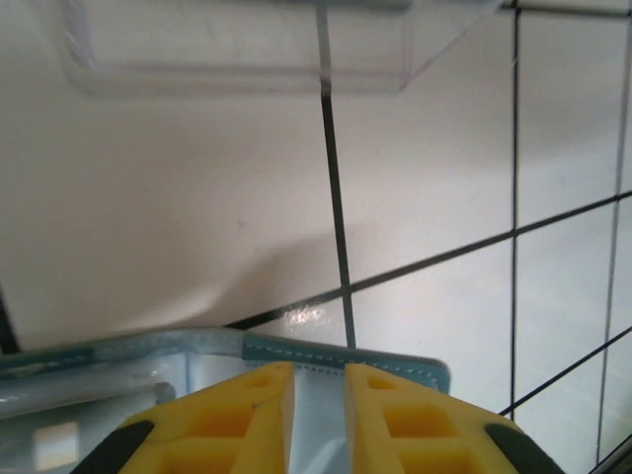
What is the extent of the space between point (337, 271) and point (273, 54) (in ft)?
0.245

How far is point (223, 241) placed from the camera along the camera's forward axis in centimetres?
12.0

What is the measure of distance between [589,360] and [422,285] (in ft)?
0.555

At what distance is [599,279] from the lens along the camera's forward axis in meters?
0.241

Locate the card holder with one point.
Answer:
(395, 368)

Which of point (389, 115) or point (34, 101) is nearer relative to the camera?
point (34, 101)

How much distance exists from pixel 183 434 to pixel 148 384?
0.049 meters

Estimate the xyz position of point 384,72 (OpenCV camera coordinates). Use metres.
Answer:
(0.025, -0.059, 0.138)

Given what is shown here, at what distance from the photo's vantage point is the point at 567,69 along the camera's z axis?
0.190m

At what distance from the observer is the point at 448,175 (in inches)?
6.37

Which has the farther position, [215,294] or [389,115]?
[389,115]

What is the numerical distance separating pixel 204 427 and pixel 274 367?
0.064ft

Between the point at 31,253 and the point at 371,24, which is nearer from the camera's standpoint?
the point at 31,253

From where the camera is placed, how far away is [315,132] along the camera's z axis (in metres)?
0.129

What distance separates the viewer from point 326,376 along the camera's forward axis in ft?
0.386

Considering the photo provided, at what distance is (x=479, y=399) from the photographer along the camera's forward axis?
0.198m

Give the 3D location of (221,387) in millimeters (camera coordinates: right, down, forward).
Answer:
(-18, 29, 77)

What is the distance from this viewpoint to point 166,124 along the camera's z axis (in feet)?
0.349
